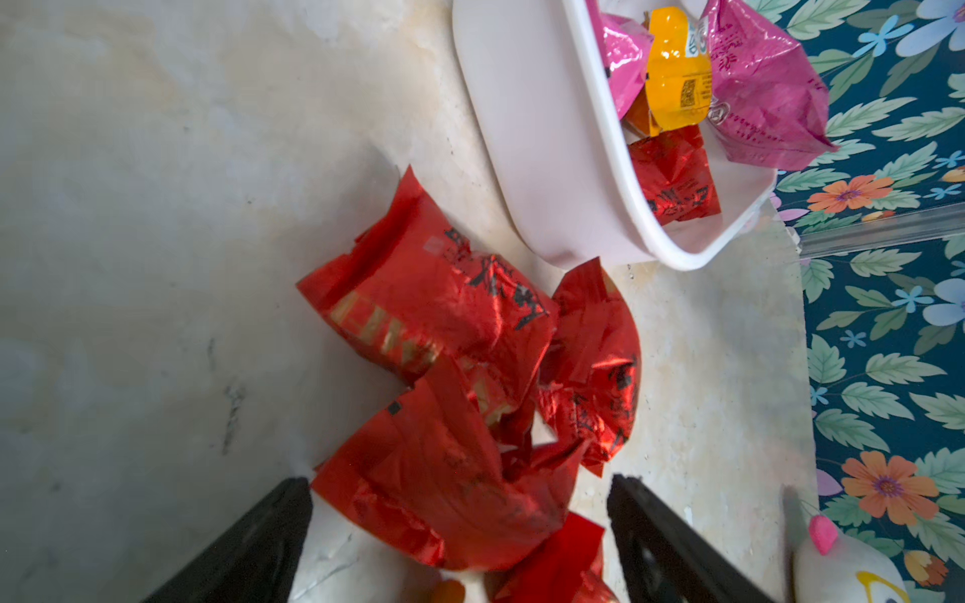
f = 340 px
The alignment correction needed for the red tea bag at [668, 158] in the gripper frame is 11.2 centimetres right and 7.1 centimetres up.
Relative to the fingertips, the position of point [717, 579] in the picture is lower.
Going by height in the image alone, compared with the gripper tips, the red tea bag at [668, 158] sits higher.
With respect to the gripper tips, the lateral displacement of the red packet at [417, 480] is 1.5 centimetres left.
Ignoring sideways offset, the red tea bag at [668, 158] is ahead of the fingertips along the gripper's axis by 14.0 centimetres.
